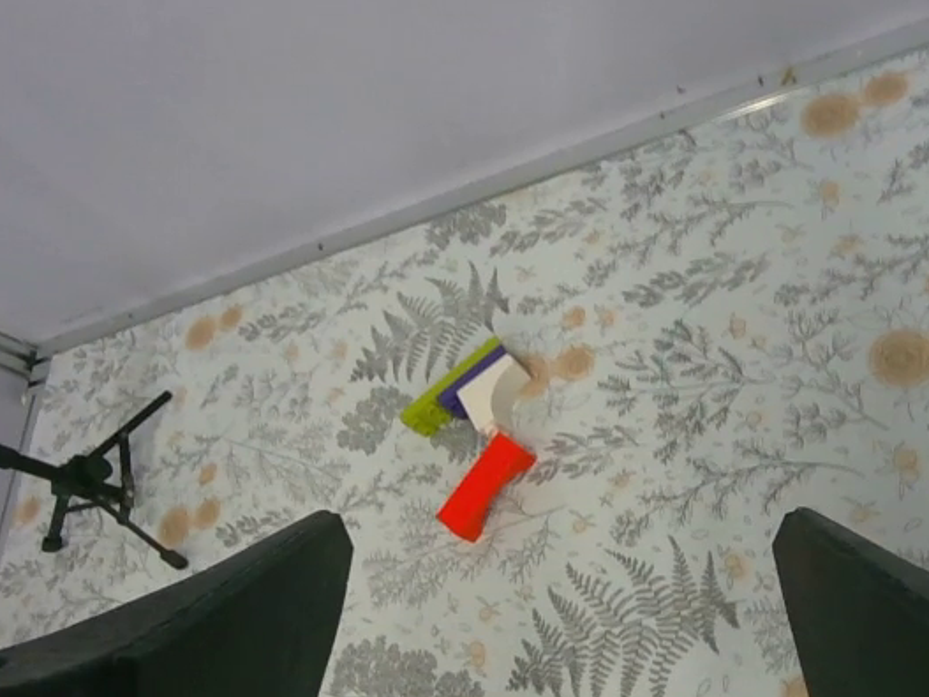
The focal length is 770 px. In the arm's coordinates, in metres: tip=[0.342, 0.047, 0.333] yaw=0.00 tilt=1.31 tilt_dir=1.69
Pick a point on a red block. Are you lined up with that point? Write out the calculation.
Red block: at (505, 459)
Spot straight below the gripper: (811, 678)
Offset right in the image ≈ -0.183 m
Offset up in the image ≈ 0.151 m
Image right, in the arm's axes = (cos(yaw), sin(yaw)) = (cos(0.00), sin(0.00)) = (1.000, 0.000)
Image up, in the arm's axes = (-sin(yaw), cos(yaw)) = (0.000, 1.000)
Move = offset right * image right + offset up * image up = -0.183 * (1.000, 0.000) + 0.151 * (0.000, 1.000) = (-0.183, 0.151) m
Goal = tip + move = (0.342, 0.047) + (-0.183, 0.151) = (0.159, 0.198) m
Distance to move = sqrt((-0.183)^2 + 0.151^2) = 0.237 m
Lined up (within 0.02 m)? 0.237 >= 0.02, so no
